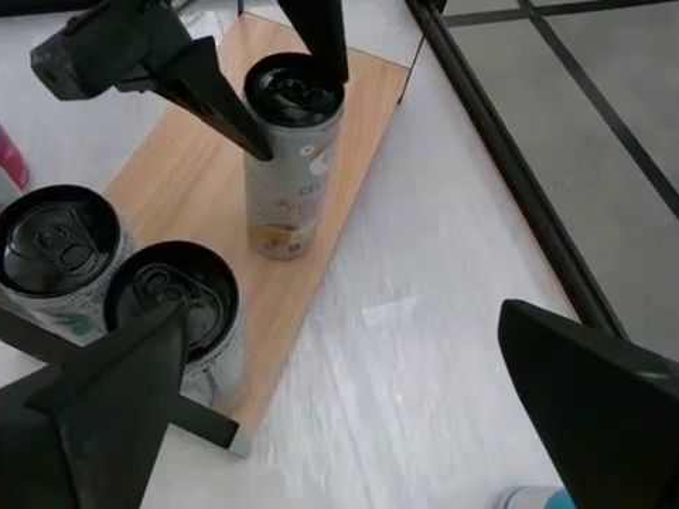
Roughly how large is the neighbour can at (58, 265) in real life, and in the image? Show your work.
True span ≈ 5.5 cm
Endpoints: (26, 308), (107, 203)
Span in the image = √((107 − 26)² + (308 − 203)²) = 133 px
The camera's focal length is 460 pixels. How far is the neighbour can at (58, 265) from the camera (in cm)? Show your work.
Depth = focal length × true span / span in the image = 460 × 5.5 / 133 = 19.0 cm
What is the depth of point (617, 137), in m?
1.68
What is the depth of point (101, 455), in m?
0.07
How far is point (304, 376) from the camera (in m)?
0.37
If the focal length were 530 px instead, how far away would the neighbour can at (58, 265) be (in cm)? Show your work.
Depth = focal length × true span / span in the image = 530 × 5.5 / 133 = 21.9 cm
